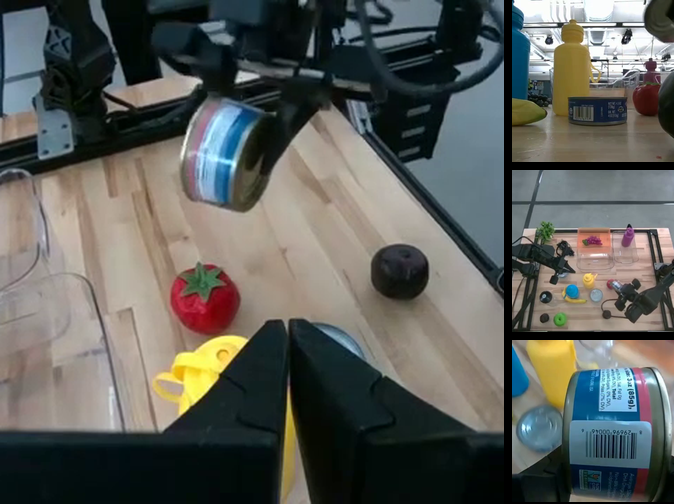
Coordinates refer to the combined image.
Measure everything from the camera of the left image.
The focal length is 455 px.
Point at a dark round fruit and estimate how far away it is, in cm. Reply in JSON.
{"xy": [400, 270], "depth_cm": 43.4}
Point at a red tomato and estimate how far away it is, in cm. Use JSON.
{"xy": [203, 297], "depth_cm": 41.6}
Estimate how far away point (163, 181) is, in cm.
61.5
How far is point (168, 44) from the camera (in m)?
0.36
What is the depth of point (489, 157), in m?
1.77
